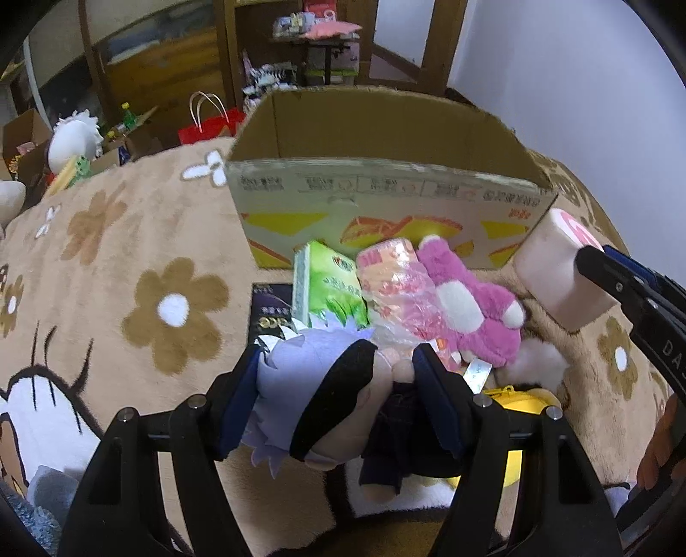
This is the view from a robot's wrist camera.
Question: Is the spot at pixel <305, 506> set back farther from the camera than the spot at pixel <416, 89>?
(A) No
(B) Yes
Answer: A

Question: When you look at this photo, can you tell me which of the two, the spot at pixel <201, 420> or the spot at pixel <371, 188>, is positioned farther away from the camera that took it?
(A) the spot at pixel <201, 420>
(B) the spot at pixel <371, 188>
Answer: B

Question: The spot at pixel <355, 472> is how far from the camera?
(A) 15.3 centimetres
(B) 52.5 centimetres
(C) 28.3 centimetres
Answer: A

Question: what's the real distance the spot at pixel <305, 506> to the spot at pixel <355, 472>
(A) 3.0 centimetres
(B) 1.9 centimetres
(C) 4.7 centimetres
Answer: C

Question: From the camera, how far is the spot at pixel <226, 430>?
(A) 3.7 centimetres
(B) 6.4 centimetres
Answer: B

Question: For the log: distance between the spot at pixel <201, 420> and the spot at pixel <371, 188>?
(A) 31.5 centimetres
(B) 14.5 centimetres
Answer: B

